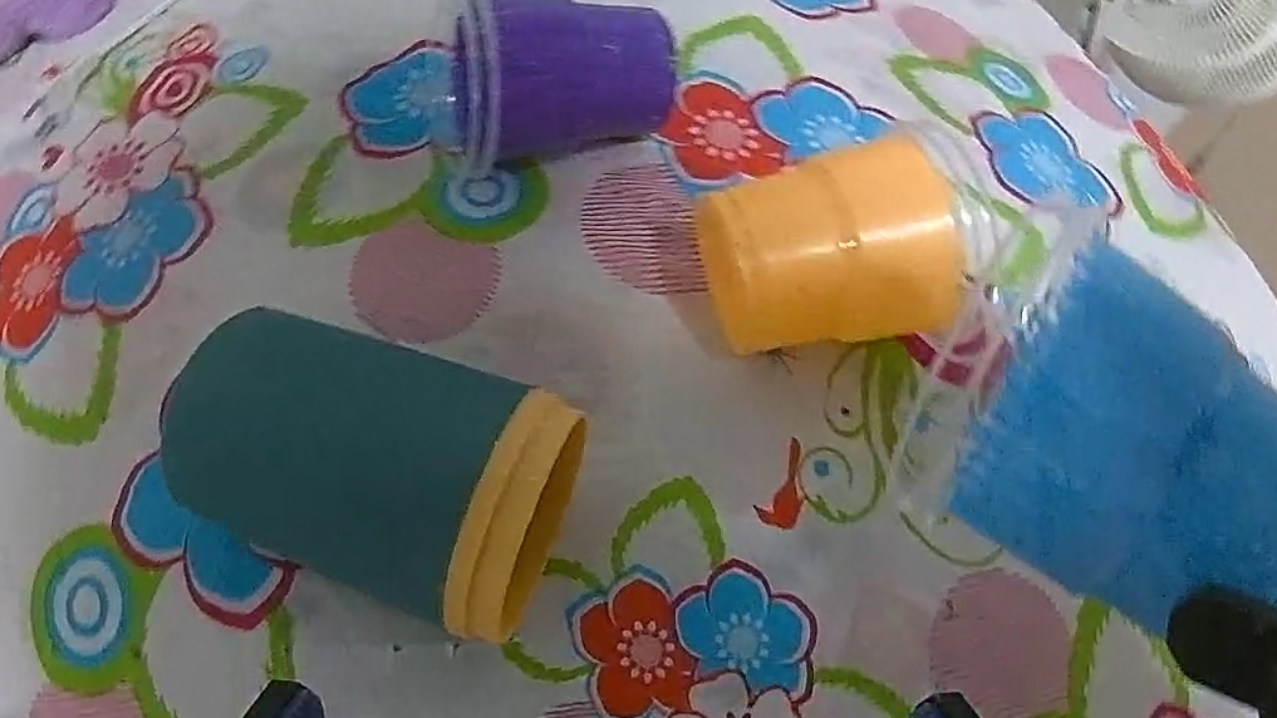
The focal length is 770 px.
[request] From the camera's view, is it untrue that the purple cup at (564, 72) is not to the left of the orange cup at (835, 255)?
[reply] yes
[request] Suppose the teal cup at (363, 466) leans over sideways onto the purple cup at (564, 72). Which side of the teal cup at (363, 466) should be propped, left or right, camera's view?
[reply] right
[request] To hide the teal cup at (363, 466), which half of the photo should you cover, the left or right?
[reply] left
